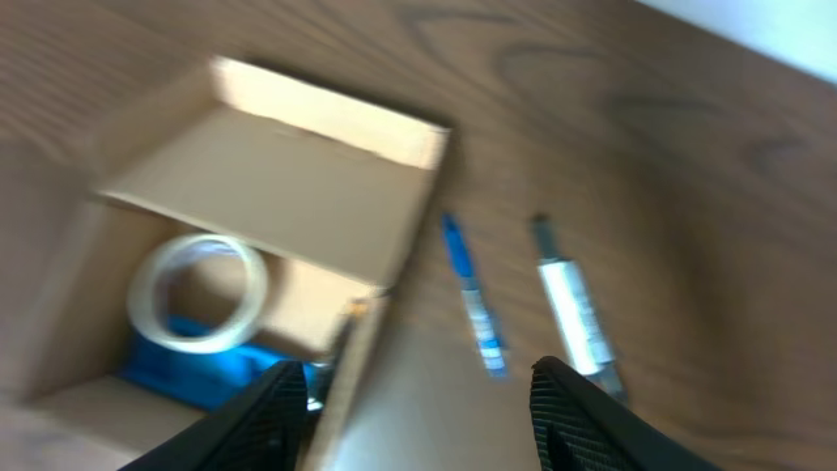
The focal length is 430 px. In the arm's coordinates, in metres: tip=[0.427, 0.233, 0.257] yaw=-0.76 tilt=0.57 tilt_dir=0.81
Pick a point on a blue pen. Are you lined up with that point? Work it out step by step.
Blue pen: at (489, 344)
Where the gripper would land: (415, 319)
Gap right in the image: about 0.062 m
Gap up in the image: about -0.020 m
Image right, in the arm's axes = (cos(yaw), sin(yaw)) = (cos(-0.76), sin(-0.76)) = (0.725, -0.689)
Image up, in the arm's axes = (-sin(yaw), cos(yaw)) = (0.689, 0.725)
Move = gap right * image right + gap up * image up = 0.062 * (0.725, -0.689) + (-0.020) * (0.689, 0.725) = (0.031, -0.057) m
New position = tip + move = (0.427, 0.233) + (0.031, -0.057) = (0.458, 0.176) m
Distance to move = sqrt(0.031^2 + (-0.057)^2) = 0.065 m
Lined up (within 0.02 m)? 0.065 >= 0.02, so no
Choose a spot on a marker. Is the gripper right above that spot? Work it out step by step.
Marker: at (585, 344)
Where the gripper would land: (415, 319)
Gap right in the image: about 0.137 m
Gap up in the image: about -0.019 m
Image right, in the arm's axes = (cos(yaw), sin(yaw)) = (cos(-0.76), sin(-0.76)) = (0.725, -0.689)
Image up, in the arm's axes = (-sin(yaw), cos(yaw)) = (0.689, 0.725)
Move = gap right * image right + gap up * image up = 0.137 * (0.725, -0.689) + (-0.019) * (0.689, 0.725) = (0.086, -0.108) m
New position = tip + move = (0.427, 0.233) + (0.086, -0.108) = (0.513, 0.125) m
Distance to move = sqrt(0.086^2 + (-0.108)^2) = 0.138 m
Lined up (within 0.02 m)? 0.138 >= 0.02, so no
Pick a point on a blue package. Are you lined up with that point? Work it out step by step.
Blue package: at (199, 378)
Where the gripper would land: (415, 319)
Gap right in the image: about -0.164 m
Gap up in the image: about -0.043 m
Image right, in the arm's axes = (cos(yaw), sin(yaw)) = (cos(-0.76), sin(-0.76)) = (0.725, -0.689)
Image up, in the arm's axes = (-sin(yaw), cos(yaw)) = (0.689, 0.725)
Move = gap right * image right + gap up * image up = -0.164 * (0.725, -0.689) + (-0.043) * (0.689, 0.725) = (-0.149, 0.082) m
New position = tip + move = (0.427, 0.233) + (-0.149, 0.082) = (0.278, 0.315) m
Distance to move = sqrt((-0.149)^2 + 0.082^2) = 0.170 m
Lined up (within 0.02 m)? 0.170 >= 0.02, so no
